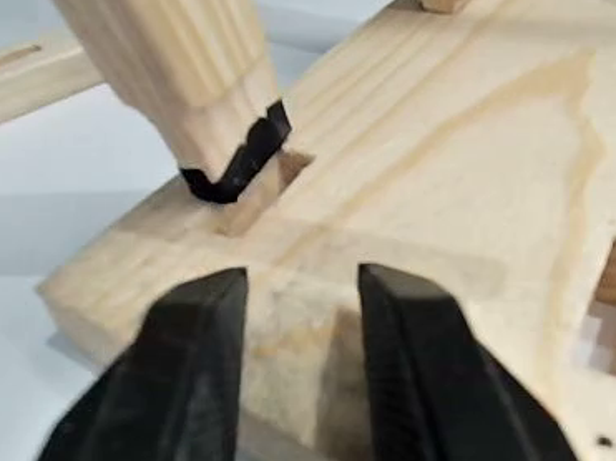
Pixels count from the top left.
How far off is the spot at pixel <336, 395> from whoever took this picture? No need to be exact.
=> Its depth is about 9 centimetres.
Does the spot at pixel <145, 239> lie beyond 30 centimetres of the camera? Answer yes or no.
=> no
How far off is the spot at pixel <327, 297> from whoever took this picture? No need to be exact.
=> Roughly 11 centimetres from the viewpoint.
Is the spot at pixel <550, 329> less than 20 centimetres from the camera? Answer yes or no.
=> yes
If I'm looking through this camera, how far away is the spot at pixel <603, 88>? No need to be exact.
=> Approximately 16 centimetres.
